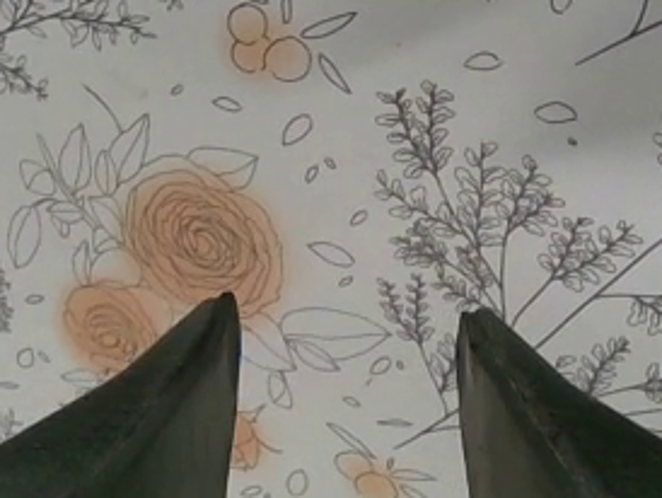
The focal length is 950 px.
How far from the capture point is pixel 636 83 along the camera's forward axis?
15.3cm

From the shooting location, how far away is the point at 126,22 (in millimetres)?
184

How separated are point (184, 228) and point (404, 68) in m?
0.066

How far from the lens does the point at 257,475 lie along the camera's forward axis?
0.242 meters

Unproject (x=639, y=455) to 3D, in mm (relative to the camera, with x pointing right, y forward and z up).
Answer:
(29, 89, -19)

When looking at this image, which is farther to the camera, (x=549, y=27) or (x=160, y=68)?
(x=160, y=68)

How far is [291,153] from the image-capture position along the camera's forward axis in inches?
7.33

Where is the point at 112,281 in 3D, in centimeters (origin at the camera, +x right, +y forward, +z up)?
(-5.1, 22.4, -0.7)

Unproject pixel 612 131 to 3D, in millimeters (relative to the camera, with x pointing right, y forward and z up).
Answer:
(48, 159, 20)

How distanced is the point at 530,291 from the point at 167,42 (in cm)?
8.5

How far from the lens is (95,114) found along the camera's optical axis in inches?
7.85

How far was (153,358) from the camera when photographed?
0.389ft

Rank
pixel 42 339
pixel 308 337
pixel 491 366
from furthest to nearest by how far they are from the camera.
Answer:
pixel 42 339, pixel 308 337, pixel 491 366

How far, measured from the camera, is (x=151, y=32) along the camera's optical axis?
0.600 ft

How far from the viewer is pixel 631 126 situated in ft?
0.516

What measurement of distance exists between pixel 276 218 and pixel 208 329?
6.7 cm

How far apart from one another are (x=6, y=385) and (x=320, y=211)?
120 millimetres

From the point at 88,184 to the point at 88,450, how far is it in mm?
130

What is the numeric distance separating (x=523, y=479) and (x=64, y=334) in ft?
0.569

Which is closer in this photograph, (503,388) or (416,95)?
(503,388)

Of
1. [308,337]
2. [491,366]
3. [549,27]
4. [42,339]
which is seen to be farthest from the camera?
[42,339]

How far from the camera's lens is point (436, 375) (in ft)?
0.666

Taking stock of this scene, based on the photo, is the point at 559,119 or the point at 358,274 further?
the point at 358,274
